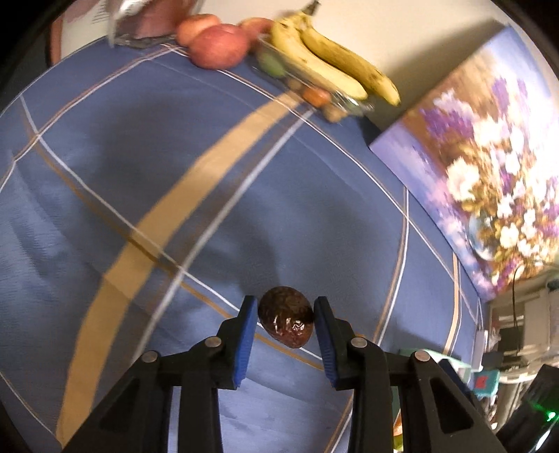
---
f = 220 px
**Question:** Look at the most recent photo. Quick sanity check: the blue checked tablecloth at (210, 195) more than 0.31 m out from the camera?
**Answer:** no

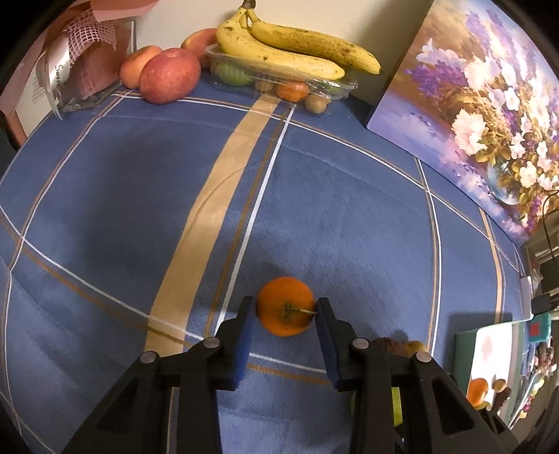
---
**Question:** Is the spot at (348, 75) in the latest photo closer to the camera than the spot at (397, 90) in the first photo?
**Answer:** yes

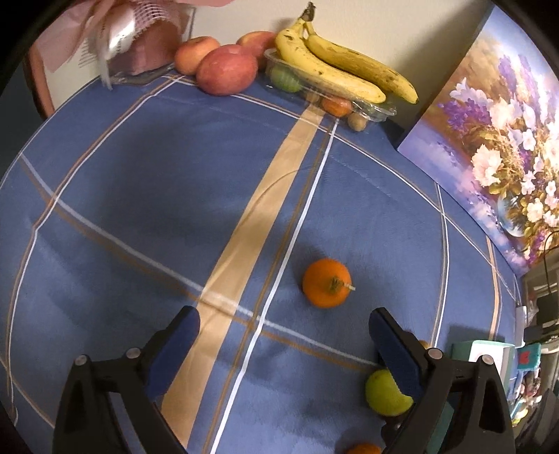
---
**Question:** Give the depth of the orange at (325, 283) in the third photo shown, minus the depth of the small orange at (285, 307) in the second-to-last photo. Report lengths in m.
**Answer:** 0.031 m

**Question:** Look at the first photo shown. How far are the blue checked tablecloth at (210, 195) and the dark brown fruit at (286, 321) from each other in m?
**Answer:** 0.108 m

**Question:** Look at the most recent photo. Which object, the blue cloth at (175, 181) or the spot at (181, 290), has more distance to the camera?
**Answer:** the blue cloth at (175, 181)

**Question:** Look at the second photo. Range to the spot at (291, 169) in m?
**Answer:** 0.180 m

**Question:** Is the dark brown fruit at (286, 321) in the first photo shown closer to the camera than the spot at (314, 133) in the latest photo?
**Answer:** yes

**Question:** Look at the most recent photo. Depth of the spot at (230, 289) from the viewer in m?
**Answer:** 0.143 m

